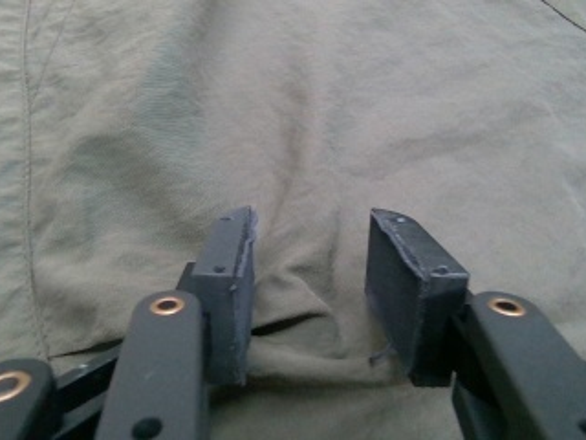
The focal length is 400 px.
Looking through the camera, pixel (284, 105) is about 5.9 inches away.
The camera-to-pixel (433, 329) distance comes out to 2.8 inches.
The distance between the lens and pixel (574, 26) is 8.4 inches.
